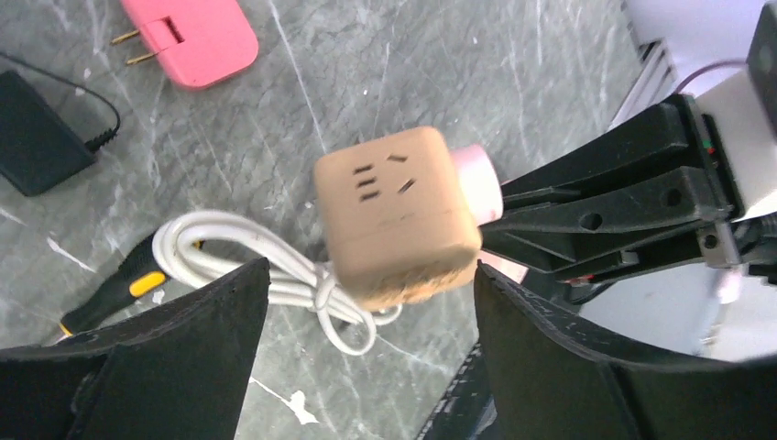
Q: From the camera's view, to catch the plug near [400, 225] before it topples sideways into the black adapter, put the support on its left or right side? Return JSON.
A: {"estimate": "left"}
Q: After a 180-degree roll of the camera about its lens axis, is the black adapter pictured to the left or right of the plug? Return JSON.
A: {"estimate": "right"}
